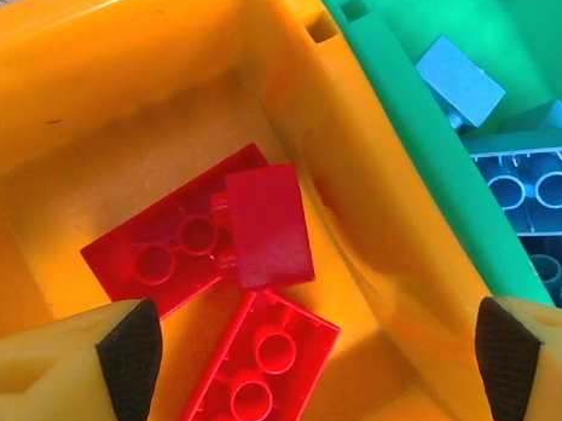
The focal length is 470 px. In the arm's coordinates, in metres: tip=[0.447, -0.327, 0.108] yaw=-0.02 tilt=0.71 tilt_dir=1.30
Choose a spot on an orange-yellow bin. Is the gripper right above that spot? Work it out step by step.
Orange-yellow bin: at (71, 104)
Going straight down, the gripper lands at: (277, 297)
Offset right in the picture ~ -0.064 m
Offset up in the picture ~ 0.059 m
Picture right, in the arm's axes = (cos(yaw), sin(yaw)) = (cos(-0.02), sin(-0.02)) = (1.000, -0.020)
Picture up, in the arm's axes = (-sin(yaw), cos(yaw)) = (0.020, 1.000)
Move = offset right * picture right + offset up * picture up = -0.064 * (1.000, -0.020) + 0.059 * (0.020, 1.000) = (-0.063, 0.060) m
Target = tip + move = (0.447, -0.327) + (-0.063, 0.060) = (0.384, -0.267) m
Distance to move = sqrt((-0.063)**2 + 0.060**2) = 0.087 m
Lined up (within 0.02 m)? 0.087 >= 0.02, so no
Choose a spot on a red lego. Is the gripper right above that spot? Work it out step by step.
Red lego: at (268, 362)
Going straight down, the gripper lands at: (277, 297)
Offset right in the picture ~ -0.003 m
Offset up in the picture ~ -0.019 m
Picture right, in the arm's axes = (cos(yaw), sin(yaw)) = (cos(-0.02), sin(-0.02)) = (1.000, -0.020)
Picture up, in the arm's axes = (-sin(yaw), cos(yaw)) = (0.020, 1.000)
Move = offset right * picture right + offset up * picture up = -0.003 * (1.000, -0.020) + (-0.019) * (0.020, 1.000) = (-0.003, -0.019) m
Target = tip + move = (0.447, -0.327) + (-0.003, -0.019) = (0.444, -0.346) m
Distance to move = sqrt((-0.003)**2 + (-0.019)**2) = 0.019 m
Lined up (within 0.02 m)? 0.019 < 0.02, so yes
